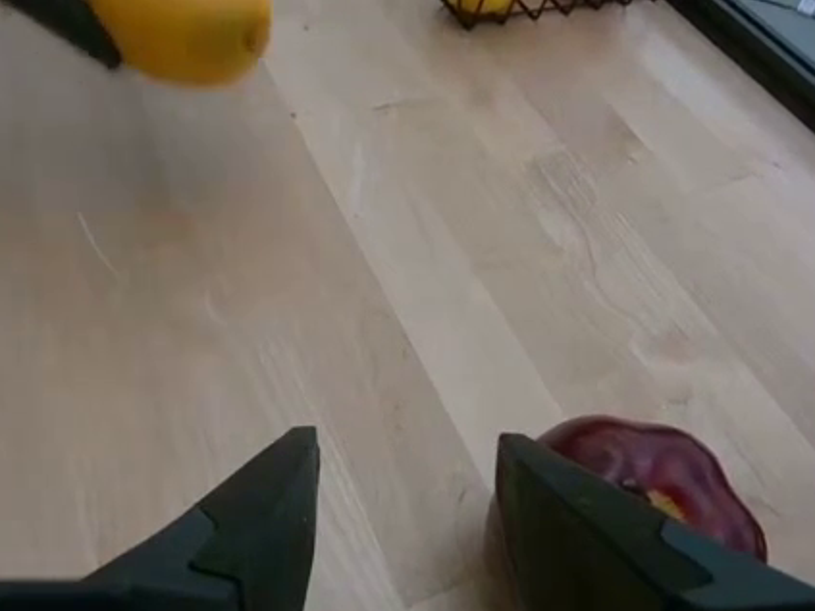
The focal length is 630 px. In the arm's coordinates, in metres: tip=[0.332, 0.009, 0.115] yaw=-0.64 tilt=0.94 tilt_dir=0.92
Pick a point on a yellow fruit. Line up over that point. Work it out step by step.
Yellow fruit: at (189, 37)
Going straight down, the gripper lands at: (378, 601)
Gap right in the picture ≈ -0.072 m
Gap up in the picture ≈ 0.178 m
Picture right, in the arm's axes = (cos(yaw), sin(yaw)) = (cos(-0.64), sin(-0.64)) = (0.802, -0.597)
Picture up, in the arm's axes = (-sin(yaw), cos(yaw)) = (0.597, 0.802)
Move = gap right × picture right + gap up × picture up = -0.072 × (0.802, -0.597) + 0.178 × (0.597, 0.802) = (0.049, 0.186) m
New position = tip + move = (0.332, 0.009) + (0.049, 0.186) = (0.381, 0.195) m
Length of the move = √(0.049² + 0.186²) = 0.192 m
Lined up already (within 0.02 m)? 0.192 ≥ 0.02, so no
